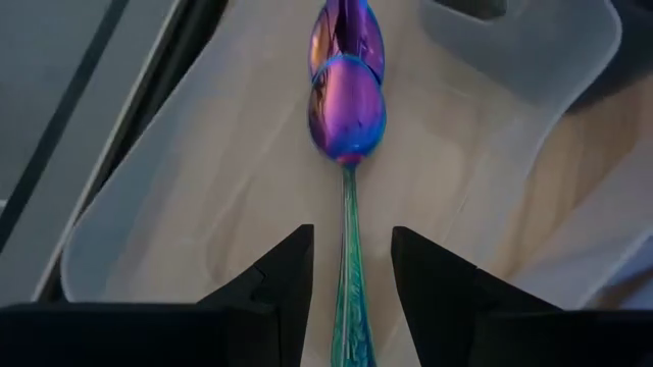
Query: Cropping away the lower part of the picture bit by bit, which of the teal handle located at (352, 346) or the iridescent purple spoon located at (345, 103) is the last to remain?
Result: the iridescent purple spoon
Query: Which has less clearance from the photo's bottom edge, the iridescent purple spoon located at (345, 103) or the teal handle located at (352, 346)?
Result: the teal handle
